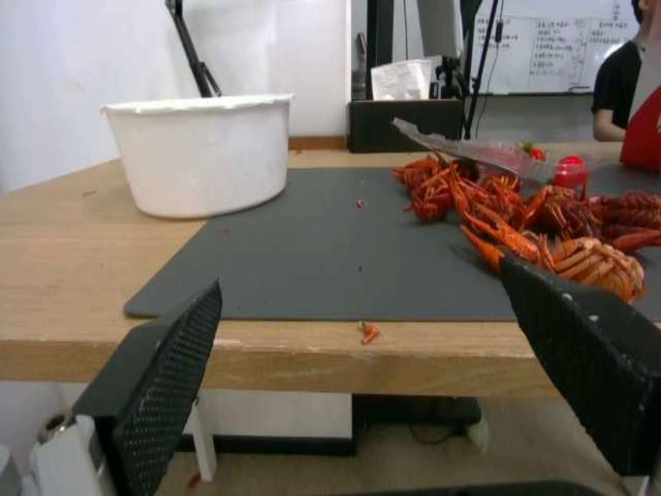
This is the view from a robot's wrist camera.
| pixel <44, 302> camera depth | 9.3 inches |
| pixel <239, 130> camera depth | 13.5 inches |
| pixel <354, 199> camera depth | 16.4 inches |
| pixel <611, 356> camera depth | 2.8 inches |
